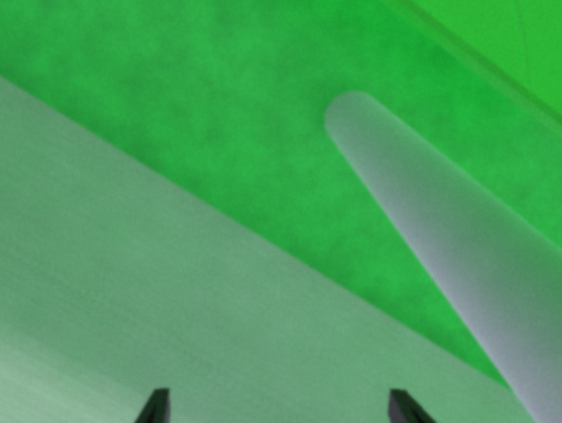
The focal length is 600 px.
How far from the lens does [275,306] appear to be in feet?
2.757

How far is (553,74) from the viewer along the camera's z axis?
18.4 centimetres

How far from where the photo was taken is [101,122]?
937 millimetres

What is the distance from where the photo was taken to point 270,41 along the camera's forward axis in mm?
922

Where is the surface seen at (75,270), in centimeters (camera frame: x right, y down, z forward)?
(-20.8, 6.0, 59.0)

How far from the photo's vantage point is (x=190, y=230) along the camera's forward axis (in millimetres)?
871

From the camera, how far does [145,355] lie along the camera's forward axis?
55.3 centimetres

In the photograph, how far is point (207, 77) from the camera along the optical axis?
3.053ft

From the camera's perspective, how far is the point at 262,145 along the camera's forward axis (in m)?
0.985

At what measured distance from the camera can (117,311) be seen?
1.907 feet
